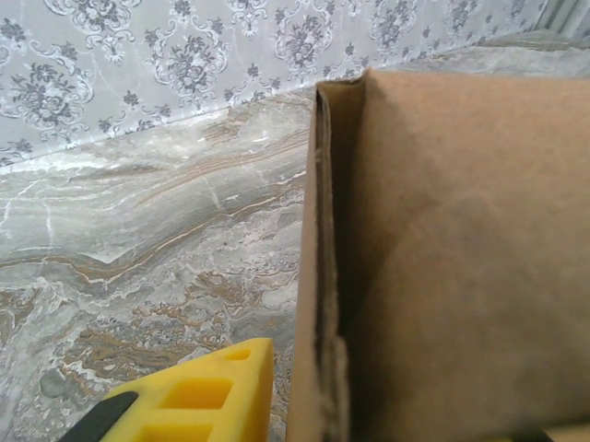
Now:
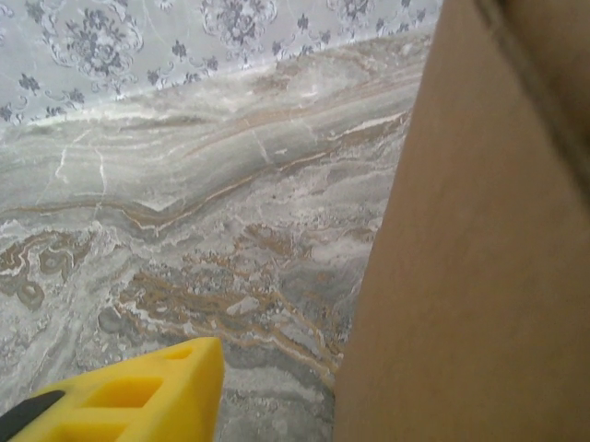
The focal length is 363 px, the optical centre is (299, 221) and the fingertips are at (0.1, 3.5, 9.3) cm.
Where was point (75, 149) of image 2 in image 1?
[20, 202]
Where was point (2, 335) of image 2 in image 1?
out of view
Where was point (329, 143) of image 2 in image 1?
[279, 187]
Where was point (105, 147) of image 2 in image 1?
[53, 199]
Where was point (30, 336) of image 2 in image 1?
out of view
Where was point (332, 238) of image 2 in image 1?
[282, 283]
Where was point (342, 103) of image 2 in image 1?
[291, 147]
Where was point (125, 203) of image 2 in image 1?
[73, 256]
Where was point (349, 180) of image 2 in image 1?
[299, 223]
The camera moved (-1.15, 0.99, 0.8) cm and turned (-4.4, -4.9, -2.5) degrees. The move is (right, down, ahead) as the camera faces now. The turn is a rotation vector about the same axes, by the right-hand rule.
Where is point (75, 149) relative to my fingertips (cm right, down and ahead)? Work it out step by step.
Match in image 1: (20, 202)
Lens distortion: small
Corrected for the turn = (20, 202) rotated by (4.4, 4.9, 2.5) degrees = (66, 165)
Disparity in y = 165 - 149 = 16 px
Pixels from centre = 165 - 221 = -56 px
Depth = (focal length × move down - pixels from centre × move ahead) / disparity = (363 × 0.99 - (-56) × 0.8) / 16 = (359.37 - (-44.8)) / 16 = 404.17 / 16 = 25.3 cm
Right of the camera ≈ -15.9 cm
Down from the camera ≈ -5.1 cm
Offset = (right, down, depth) - fingertips = (-15.9, -5.1, 25.3) - (0.1, 3.5, 9.3) = (-16.0, -8.6, 16.0) cm
Would closing now pinch that exact spot? no
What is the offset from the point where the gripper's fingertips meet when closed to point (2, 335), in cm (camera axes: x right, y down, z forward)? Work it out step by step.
Match in image 1: out of view, so can't triangulate
Depth by eye ≈ 17.4 cm
Right of the camera ≈ -14.4 cm
Down from the camera ≈ 5.6 cm
Offset = (right, down, depth) - fingertips = (-14.4, 5.6, 17.4) - (0.1, 3.5, 9.3) = (-14.5, 2.1, 8.1) cm
Would closing now pinch that exact spot? no
